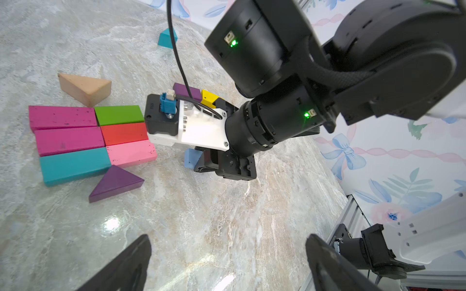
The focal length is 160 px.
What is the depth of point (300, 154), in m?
0.556
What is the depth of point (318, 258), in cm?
8.1
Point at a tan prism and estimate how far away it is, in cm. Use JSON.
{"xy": [86, 88], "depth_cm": 22.1}
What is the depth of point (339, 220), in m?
0.515
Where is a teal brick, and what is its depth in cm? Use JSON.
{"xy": [74, 164], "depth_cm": 19.1}
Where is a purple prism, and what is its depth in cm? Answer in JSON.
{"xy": [114, 182], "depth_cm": 19.3}
